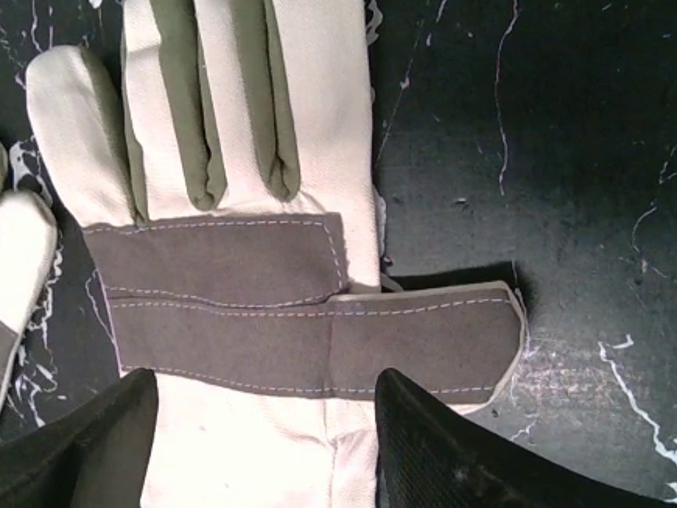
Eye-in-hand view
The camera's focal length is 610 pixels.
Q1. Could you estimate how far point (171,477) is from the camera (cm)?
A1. 29.5 centimeters.

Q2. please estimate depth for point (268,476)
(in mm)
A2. 264 millimeters.

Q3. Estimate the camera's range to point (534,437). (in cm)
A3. 22.6 centimeters.

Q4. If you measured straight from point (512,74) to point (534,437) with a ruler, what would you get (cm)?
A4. 12.7 centimeters.

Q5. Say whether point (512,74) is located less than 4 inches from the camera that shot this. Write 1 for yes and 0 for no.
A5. 0

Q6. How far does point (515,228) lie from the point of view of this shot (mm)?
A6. 212 millimeters.

